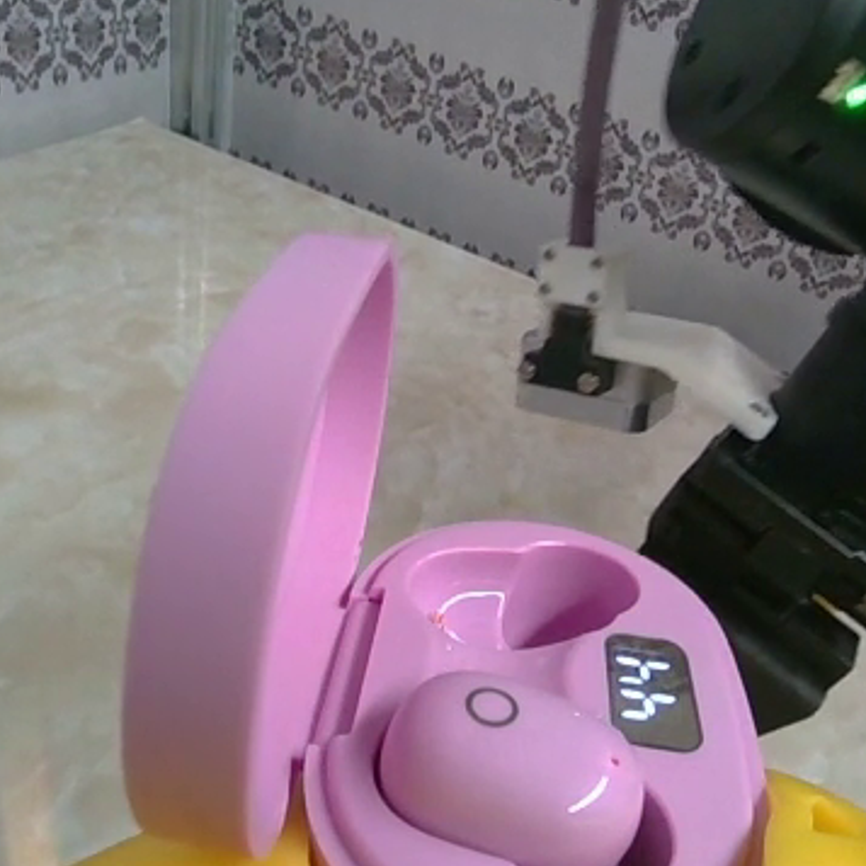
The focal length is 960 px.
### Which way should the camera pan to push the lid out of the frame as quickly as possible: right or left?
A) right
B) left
A) right

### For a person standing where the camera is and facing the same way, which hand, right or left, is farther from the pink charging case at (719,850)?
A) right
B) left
B) left

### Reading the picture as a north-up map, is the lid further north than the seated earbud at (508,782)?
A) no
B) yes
B) yes

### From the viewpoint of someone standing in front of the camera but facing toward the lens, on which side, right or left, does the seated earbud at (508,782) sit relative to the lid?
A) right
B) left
B) left

